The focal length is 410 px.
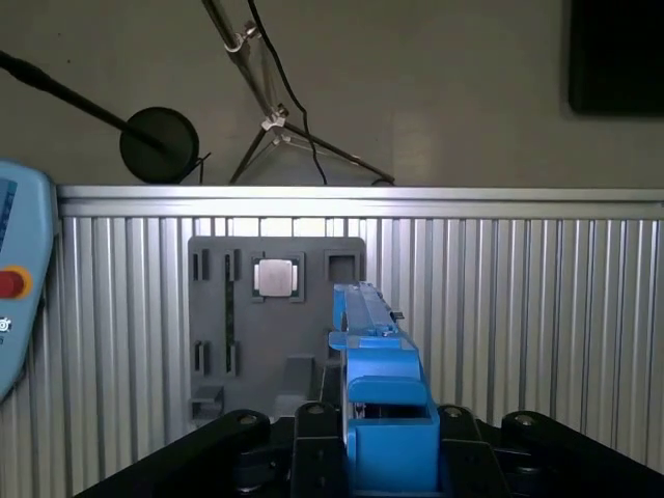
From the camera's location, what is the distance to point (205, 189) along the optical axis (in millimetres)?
480

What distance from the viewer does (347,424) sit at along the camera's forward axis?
10.8 centimetres

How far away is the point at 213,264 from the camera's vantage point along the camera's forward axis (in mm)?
475

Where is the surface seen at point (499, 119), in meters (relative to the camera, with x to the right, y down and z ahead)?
(0.534, -0.429, 1.298)

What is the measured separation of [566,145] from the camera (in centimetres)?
130.4

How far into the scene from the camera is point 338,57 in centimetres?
127.2

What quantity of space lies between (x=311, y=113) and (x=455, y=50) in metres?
0.50

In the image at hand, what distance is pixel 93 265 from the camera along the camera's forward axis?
48.2cm

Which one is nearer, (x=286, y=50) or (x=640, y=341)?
(x=640, y=341)

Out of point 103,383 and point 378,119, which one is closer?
point 103,383

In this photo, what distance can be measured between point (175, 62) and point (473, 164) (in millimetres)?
975

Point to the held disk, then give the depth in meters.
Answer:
(379,416), 0.110 meters

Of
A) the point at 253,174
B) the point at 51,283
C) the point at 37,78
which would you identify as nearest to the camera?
the point at 51,283

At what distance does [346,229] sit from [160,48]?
1107 mm

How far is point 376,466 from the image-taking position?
9.9 cm

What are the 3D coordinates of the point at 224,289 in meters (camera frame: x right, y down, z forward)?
(-0.123, 0.040, 0.474)

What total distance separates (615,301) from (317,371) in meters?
0.38

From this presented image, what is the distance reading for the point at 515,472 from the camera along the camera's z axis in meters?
0.11
